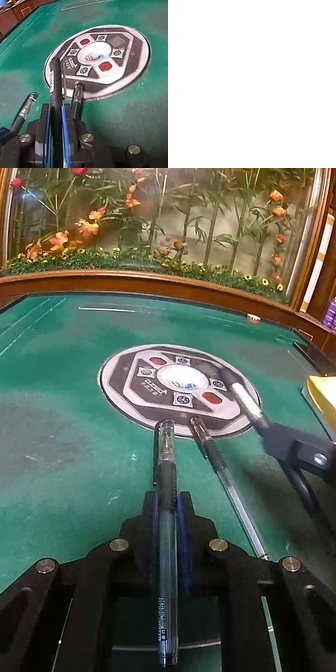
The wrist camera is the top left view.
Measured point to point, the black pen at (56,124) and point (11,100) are 17.5 cm apart.
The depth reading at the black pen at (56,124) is 11.2 cm.
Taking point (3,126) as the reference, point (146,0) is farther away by 14.0 cm.
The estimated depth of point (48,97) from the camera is 22.7 cm.
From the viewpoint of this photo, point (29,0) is 130.4 cm away.
